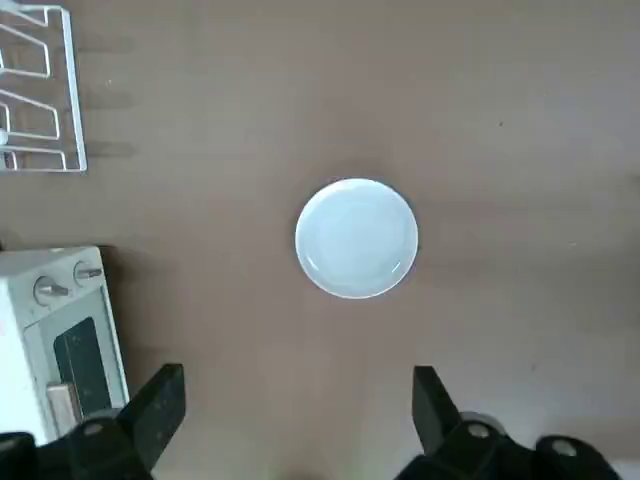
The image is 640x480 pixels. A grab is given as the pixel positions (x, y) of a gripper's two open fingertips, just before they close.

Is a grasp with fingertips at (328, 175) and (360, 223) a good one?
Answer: No

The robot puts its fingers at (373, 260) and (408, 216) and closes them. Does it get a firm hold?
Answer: No

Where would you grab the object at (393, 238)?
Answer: [[363, 240], [419, 237]]

